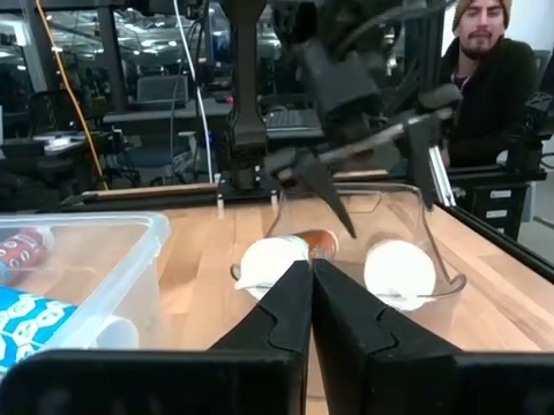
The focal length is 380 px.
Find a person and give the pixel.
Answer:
(488, 69)

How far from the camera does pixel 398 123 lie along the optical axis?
338mm

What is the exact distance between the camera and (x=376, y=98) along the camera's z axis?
0.308 metres

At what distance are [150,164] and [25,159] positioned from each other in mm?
764

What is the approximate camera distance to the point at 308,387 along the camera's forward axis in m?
0.297

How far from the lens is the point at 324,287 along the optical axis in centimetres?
8.4

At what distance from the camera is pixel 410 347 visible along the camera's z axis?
58 millimetres

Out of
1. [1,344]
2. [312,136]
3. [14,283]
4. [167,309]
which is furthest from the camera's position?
[312,136]

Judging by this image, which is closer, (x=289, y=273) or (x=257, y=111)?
(x=289, y=273)

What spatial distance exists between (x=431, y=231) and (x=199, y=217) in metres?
0.403

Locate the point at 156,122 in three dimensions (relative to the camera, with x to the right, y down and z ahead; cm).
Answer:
(-44.5, -31.3, 137.9)

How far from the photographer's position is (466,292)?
418 millimetres

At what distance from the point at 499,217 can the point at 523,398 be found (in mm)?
865

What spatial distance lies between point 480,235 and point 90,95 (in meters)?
3.023

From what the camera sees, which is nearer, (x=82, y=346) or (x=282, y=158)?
(x=82, y=346)

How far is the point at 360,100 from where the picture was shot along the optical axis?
307mm

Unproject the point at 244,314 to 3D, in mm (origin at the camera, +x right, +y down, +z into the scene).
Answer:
(-35, 114, 399)

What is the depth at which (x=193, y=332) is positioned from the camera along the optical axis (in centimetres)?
37.3
